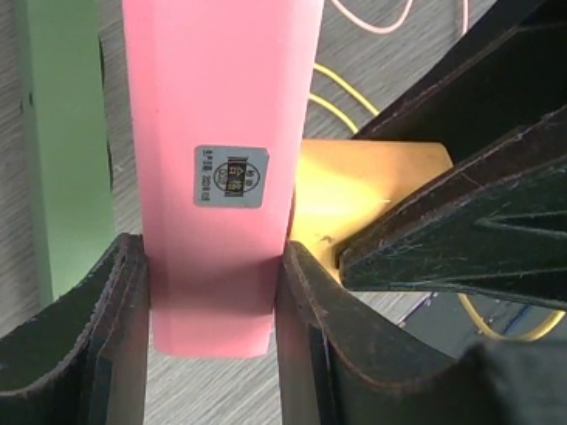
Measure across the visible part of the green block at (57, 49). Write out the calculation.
Real size ≈ 3.3 cm
Edges: (18, 53), (99, 46)
Size in pixels = sqrt((99 - 18)^2 + (53 - 46)^2) = 81 px
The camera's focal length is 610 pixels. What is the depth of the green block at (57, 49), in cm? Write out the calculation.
Depth = focal length * real size / size in pixels = 610 * 3.3 / 81 = 24.9 cm
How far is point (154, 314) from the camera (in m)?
0.145
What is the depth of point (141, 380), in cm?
12.5
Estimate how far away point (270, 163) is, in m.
0.112
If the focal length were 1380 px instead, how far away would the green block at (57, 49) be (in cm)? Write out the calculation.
Depth = focal length * real size / size in pixels = 1380 * 3.3 / 81 = 56.2 cm
